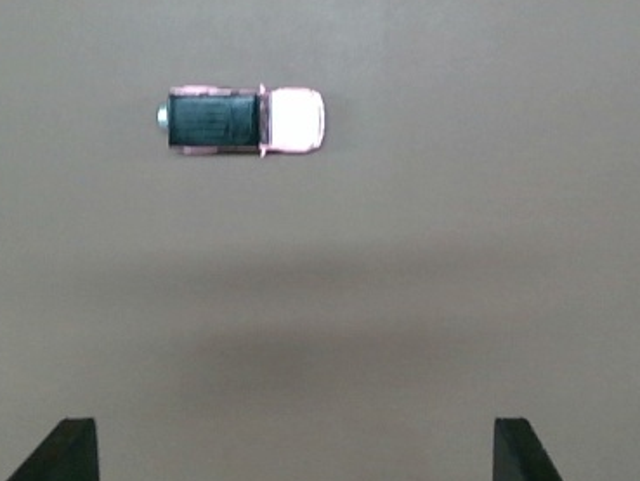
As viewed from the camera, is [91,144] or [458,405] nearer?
[91,144]

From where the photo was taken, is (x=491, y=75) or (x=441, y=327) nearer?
(x=491, y=75)

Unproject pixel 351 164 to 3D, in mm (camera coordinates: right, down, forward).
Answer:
(27, -66, 571)

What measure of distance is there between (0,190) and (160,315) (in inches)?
6.69

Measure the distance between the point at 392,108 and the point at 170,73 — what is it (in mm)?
188

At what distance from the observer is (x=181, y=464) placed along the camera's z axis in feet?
2.013

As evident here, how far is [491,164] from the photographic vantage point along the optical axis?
570 mm

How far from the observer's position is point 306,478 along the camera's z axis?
0.619 metres

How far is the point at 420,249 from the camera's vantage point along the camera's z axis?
23.01 inches

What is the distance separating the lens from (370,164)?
571 mm

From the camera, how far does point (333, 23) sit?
21.51 inches

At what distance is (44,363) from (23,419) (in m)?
0.054

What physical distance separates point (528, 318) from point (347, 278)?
0.538ft

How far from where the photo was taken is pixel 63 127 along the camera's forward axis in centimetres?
55.9

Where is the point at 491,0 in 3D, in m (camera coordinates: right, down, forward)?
(0.144, -0.200, 0.542)

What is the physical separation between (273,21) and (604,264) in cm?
35.7

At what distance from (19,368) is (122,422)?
0.325ft

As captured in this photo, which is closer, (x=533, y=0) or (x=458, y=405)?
(x=533, y=0)

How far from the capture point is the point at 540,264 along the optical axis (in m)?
0.588

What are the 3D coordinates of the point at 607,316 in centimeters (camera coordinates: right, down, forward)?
(25.7, 6.7, 59.8)

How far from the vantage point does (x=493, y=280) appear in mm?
590
